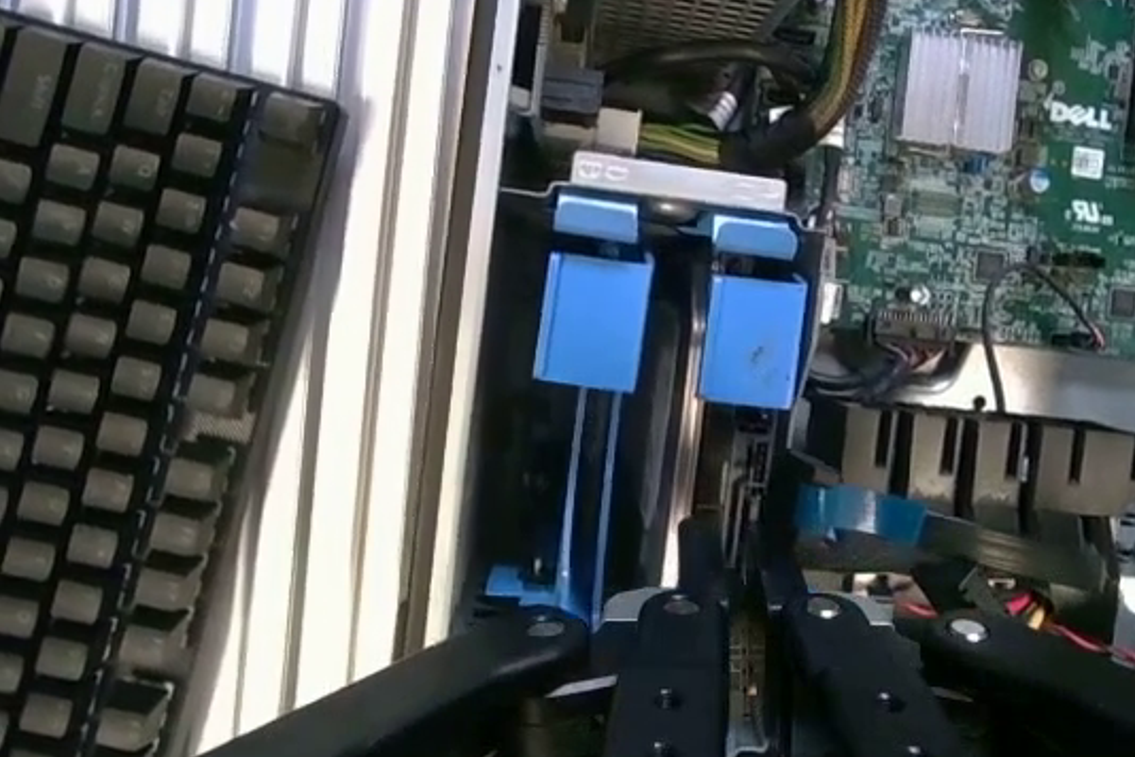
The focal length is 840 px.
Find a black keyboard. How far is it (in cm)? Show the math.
Pixel: (158, 181)
Edges: (165, 58), (165, 732)
Apparent size = 732 - 58 = 674 px
Actual size ≈ 23.5 cm
Depth = focal length × actual size / apparent size = 840 × 23.5 / 674 = 29.3 cm
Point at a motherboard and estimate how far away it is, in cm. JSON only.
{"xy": [1108, 152], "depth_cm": 33.0}
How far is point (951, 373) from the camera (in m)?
0.337
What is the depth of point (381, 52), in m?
0.320
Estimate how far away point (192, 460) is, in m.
0.280
